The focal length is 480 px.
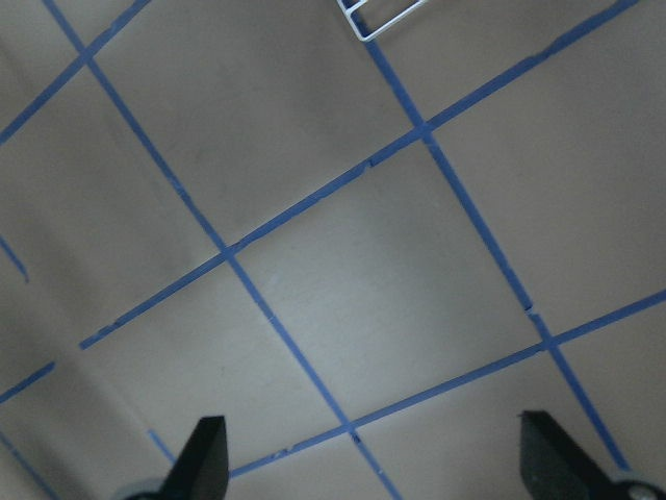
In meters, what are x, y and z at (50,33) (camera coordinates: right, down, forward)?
(-0.283, -0.215, 0.477)

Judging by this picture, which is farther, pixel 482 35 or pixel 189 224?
pixel 189 224

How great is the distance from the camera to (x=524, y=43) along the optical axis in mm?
393

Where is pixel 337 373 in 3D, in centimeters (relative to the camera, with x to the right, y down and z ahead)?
(0.3, 13.6, 53.3)

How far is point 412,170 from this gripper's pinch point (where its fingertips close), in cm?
31.9

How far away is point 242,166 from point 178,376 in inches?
10.84

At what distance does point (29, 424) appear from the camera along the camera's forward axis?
66.9 cm

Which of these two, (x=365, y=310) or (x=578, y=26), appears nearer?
(x=578, y=26)

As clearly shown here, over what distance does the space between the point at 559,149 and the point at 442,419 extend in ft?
0.98

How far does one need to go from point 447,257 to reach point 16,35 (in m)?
0.49

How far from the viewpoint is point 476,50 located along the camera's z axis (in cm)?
40.2

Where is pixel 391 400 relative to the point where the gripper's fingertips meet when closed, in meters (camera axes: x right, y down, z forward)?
(0.050, 0.107, 0.370)

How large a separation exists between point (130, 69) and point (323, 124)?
19.9cm

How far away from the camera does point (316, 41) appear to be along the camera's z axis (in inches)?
16.81

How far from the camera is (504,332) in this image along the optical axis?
0.48 meters

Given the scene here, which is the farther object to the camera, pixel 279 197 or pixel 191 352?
pixel 191 352

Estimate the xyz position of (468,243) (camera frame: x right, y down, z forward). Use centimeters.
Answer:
(12.6, -0.6, 45.6)

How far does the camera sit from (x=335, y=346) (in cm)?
52.3

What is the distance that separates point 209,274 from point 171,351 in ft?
0.39

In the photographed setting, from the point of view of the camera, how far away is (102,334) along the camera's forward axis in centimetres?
58.7

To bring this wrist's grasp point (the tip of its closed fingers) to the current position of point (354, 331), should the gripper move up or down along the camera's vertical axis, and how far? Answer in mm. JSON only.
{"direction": "down", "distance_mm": 29}

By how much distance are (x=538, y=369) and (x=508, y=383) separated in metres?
0.03

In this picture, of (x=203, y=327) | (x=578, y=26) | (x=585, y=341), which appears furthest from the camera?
(x=203, y=327)

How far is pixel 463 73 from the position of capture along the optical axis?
410 mm

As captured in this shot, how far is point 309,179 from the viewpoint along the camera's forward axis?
0.47 meters

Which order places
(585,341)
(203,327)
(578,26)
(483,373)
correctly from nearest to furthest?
(578,26) → (585,341) → (483,373) → (203,327)

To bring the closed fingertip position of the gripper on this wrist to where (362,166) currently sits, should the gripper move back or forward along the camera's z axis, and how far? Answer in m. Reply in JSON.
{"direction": "forward", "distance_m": 0.294}
